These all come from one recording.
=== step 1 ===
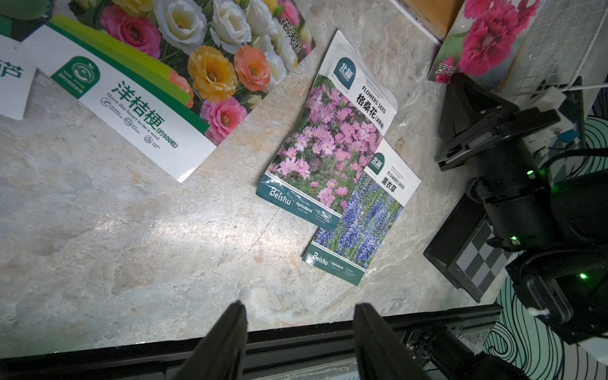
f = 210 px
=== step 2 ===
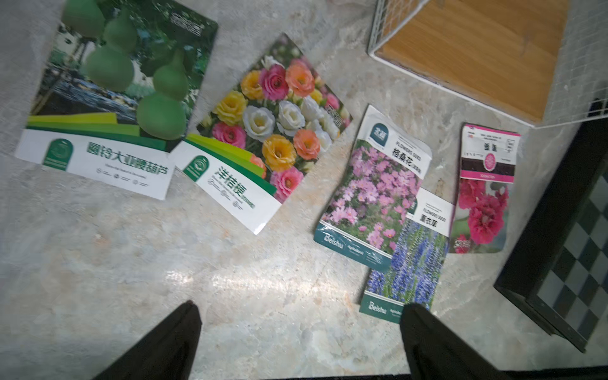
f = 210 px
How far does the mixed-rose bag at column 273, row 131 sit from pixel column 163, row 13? 5.7 inches
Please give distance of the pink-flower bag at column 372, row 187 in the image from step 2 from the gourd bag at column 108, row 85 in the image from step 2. 11.4 inches
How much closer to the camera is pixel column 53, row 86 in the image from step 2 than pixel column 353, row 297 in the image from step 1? 5.5 inches
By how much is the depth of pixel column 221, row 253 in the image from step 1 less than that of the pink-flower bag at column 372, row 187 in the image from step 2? 1.7 inches
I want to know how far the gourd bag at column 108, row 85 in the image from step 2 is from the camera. 7.8 inches
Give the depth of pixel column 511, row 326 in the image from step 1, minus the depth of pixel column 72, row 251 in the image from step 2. 14.9 inches
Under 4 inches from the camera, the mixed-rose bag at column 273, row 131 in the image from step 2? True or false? False
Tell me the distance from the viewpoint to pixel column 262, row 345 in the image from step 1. 10.9 inches
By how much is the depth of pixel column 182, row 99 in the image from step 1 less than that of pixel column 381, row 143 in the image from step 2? 3.7 inches
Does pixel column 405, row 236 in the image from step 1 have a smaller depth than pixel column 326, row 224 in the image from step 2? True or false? False
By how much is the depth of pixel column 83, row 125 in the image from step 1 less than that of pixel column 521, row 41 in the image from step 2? 5.9 inches
